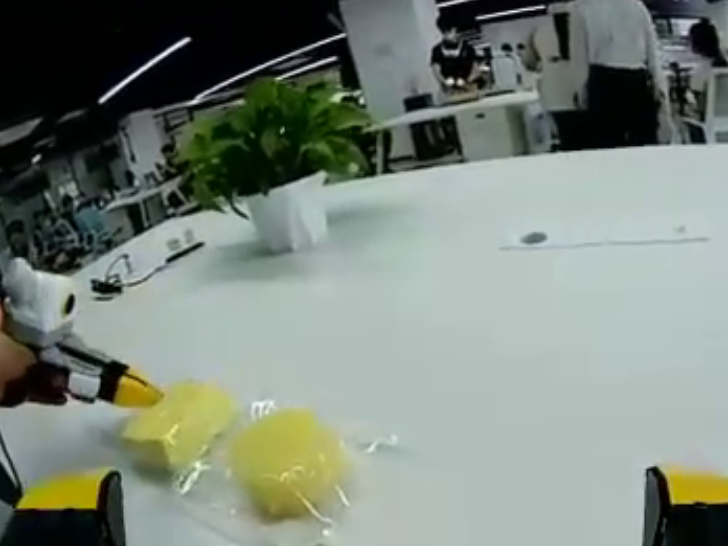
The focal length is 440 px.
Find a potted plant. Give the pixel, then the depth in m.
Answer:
[273, 187], 0.772 m

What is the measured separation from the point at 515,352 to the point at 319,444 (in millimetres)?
195

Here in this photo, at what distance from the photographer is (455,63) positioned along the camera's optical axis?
403.6 cm

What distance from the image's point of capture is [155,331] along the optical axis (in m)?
0.66

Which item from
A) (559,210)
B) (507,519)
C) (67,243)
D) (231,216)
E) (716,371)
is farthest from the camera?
(67,243)

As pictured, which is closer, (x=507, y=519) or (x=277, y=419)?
(x=507, y=519)

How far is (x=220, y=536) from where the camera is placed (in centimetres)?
26.3

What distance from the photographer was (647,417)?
0.824 feet

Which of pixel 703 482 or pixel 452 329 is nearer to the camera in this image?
pixel 703 482

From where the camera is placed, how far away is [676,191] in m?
0.59

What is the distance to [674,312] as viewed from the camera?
338mm

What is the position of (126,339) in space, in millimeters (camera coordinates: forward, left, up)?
(660, 400, -110)

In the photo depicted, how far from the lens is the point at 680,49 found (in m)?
2.22

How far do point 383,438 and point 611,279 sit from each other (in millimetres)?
300

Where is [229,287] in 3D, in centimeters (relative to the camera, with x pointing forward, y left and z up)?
(74.8, 23.7, -2.5)

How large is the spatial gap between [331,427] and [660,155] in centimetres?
91.3

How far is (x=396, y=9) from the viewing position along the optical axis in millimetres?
4969

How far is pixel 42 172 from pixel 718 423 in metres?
6.94
